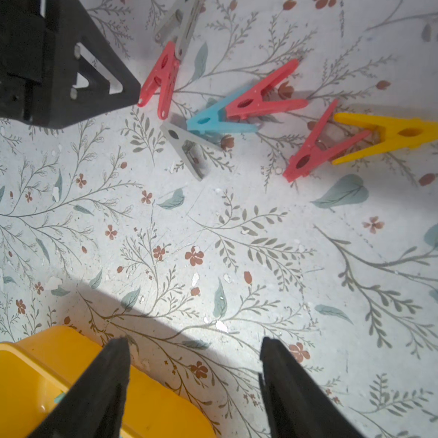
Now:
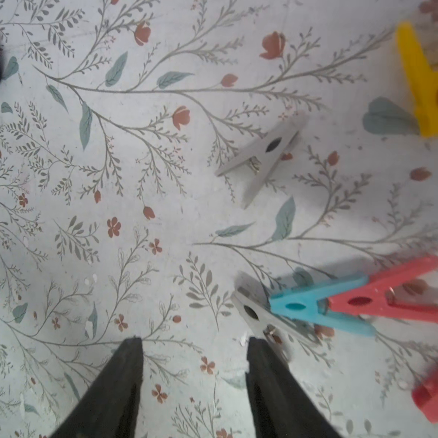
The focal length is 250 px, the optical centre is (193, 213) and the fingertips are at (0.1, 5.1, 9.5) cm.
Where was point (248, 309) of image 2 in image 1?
[171, 132]
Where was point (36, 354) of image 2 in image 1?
[12, 230]
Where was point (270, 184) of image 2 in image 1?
[190, 35]
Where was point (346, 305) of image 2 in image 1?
[236, 109]
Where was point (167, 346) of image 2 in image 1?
[117, 190]
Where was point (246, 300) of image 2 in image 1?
[170, 126]
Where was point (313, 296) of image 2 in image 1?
[215, 108]
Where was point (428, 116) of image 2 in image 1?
out of view
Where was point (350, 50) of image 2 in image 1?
out of view
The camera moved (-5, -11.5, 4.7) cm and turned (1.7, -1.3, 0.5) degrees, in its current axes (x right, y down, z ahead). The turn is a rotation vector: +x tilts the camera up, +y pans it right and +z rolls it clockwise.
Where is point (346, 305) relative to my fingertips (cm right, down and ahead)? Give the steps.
In image 1: (236, 109)
Lens distortion: small
Without the rotation = (236, 109) rotated by (-1.7, 1.3, -0.5) degrees = (240, 117)
Parallax in y = 117 - 305 = -188 px
Pixels from centre = 117 - 213 = -96 px
Depth = (focal length · move down - pixels from centre · move ahead) / parallax = (250 · (-11.5) - (-96) · 4.7) / (-188) = (-2875 - (-451.2)) / (-188) = -2423.8 / (-188) = 12.9 cm
Right of the camera ≈ 7.9 cm
Down from the camera ≈ 4.5 cm
Offset = (right, down, depth) - fingertips = (7.9, 4.5, 12.9) - (0.1, 5.1, 9.5) = (7.8, -0.6, 3.4) cm
Between the fingers? no
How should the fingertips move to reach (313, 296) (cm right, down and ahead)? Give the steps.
In image 1: (215, 108)
Lens distortion: small, but non-square pixels can throw off triangulation
Depth by eye ≈ 14.6 cm
Right of the camera ≈ 7.1 cm
Down from the camera ≈ 4.5 cm
Offset = (right, down, depth) - fingertips = (7.1, 4.5, 14.6) - (0.1, 5.1, 9.5) = (7.0, -0.6, 5.1) cm
Between the fingers? no
